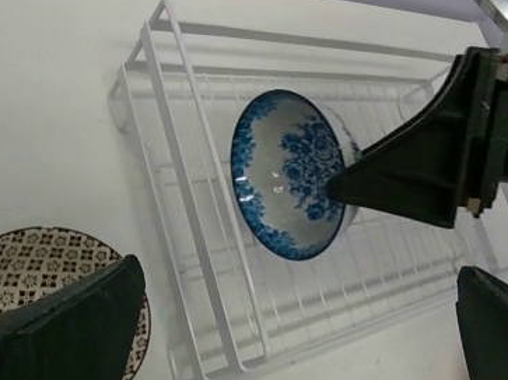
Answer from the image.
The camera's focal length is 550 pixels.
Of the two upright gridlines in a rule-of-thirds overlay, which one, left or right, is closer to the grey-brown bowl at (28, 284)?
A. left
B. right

A. left

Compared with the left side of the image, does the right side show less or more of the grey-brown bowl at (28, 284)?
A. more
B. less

B. less

